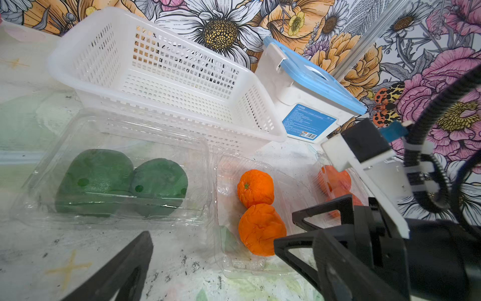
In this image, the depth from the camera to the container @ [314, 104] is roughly 0.458 m.
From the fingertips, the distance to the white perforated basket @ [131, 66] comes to 0.431 m.
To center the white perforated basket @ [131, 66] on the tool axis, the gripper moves 0.235 m left and 0.065 m up.
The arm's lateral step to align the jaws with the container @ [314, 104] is 0.216 m right.
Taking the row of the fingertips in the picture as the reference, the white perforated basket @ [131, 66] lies above it.
